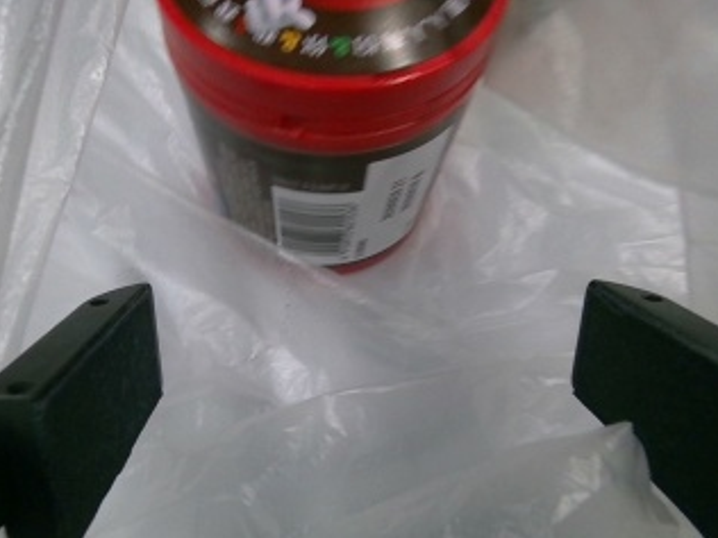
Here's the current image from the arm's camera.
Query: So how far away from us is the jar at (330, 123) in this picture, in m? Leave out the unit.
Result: 0.081
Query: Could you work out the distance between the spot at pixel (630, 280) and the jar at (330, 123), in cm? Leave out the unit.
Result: 11.0
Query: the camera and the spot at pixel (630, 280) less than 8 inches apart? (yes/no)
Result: yes
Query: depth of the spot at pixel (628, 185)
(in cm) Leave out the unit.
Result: 16.3
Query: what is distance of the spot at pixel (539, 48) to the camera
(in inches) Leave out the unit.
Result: 7.2
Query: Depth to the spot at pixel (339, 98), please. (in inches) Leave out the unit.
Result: 3.0
